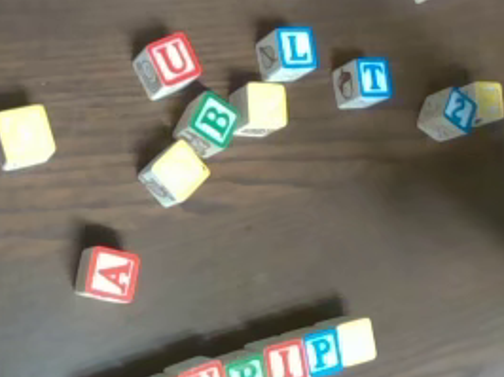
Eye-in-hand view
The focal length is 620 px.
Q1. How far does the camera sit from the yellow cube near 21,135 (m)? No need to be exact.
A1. 0.36 m or so.

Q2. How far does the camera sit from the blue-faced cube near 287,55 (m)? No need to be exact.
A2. 0.44 m or so.

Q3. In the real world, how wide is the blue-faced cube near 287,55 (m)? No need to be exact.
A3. It measures about 0.04 m.

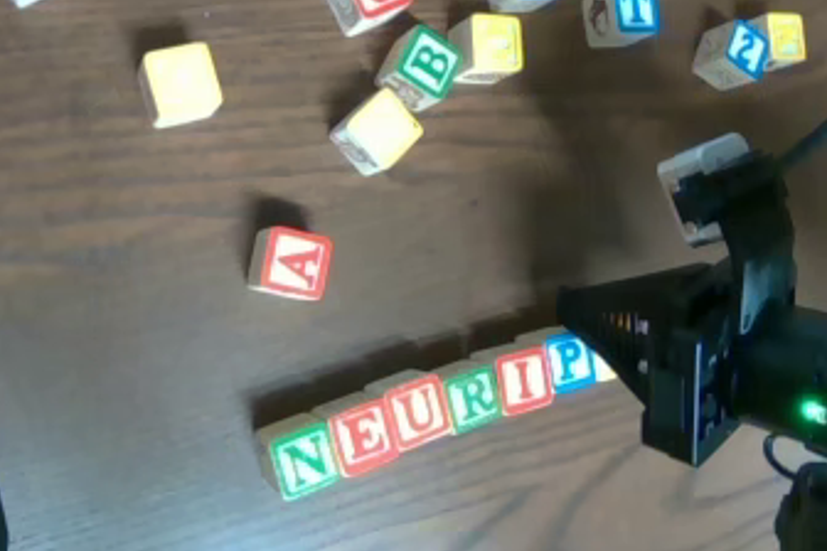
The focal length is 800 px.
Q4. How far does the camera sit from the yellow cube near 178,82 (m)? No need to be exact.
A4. 0.36 m or so.

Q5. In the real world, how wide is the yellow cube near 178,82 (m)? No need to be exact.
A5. It measures about 0.03 m.

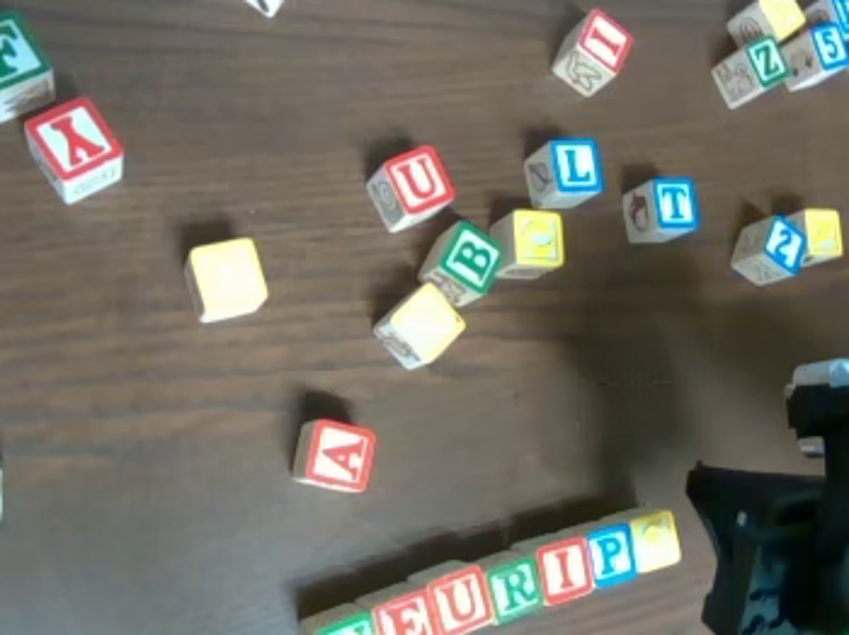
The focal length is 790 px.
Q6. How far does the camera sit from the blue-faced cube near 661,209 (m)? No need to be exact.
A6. 0.46 m or so.

